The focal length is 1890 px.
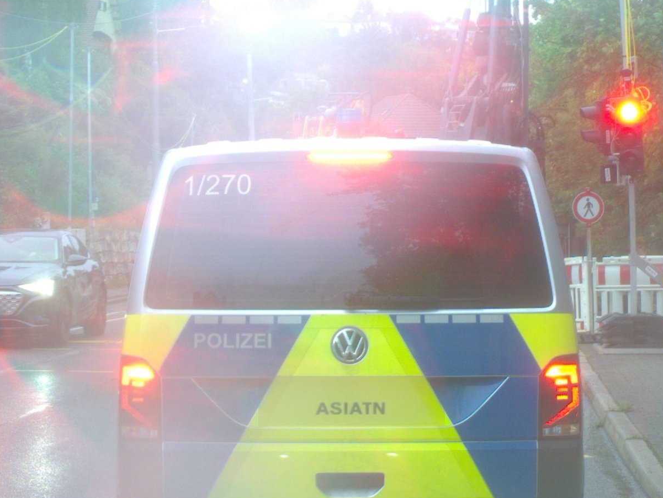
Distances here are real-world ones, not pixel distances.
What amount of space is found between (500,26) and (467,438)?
51504mm

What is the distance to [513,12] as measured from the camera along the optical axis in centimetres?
5717

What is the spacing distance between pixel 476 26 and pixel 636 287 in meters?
33.9

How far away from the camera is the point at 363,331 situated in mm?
6973

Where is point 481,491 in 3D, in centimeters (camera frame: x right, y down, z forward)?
(56, 89, 699)

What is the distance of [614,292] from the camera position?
24100mm

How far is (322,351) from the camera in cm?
700

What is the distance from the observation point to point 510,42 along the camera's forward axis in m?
57.0

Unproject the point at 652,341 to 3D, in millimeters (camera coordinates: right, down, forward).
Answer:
(3768, 1072, 22150)

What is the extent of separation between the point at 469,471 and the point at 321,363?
68 cm

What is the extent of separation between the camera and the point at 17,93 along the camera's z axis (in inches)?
1745

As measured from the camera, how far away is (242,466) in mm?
6998

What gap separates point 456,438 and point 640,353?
15.4 meters

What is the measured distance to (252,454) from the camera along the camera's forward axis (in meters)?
6.98

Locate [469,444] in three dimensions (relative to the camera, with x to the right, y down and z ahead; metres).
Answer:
(0.51, 0.72, 6.98)

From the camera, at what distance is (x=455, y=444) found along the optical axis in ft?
22.9
